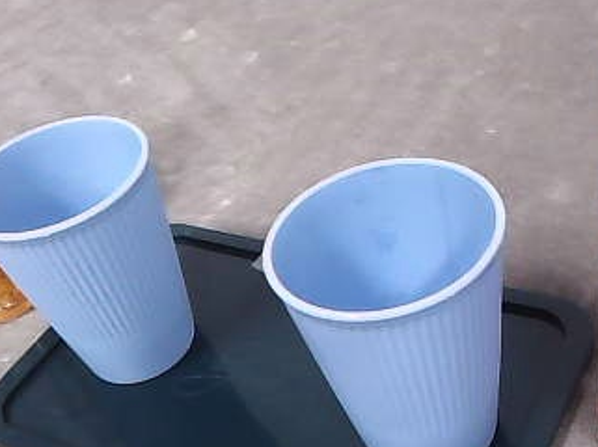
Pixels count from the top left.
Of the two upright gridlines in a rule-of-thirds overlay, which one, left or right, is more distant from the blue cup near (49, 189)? right
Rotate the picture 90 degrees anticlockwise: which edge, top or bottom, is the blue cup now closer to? bottom
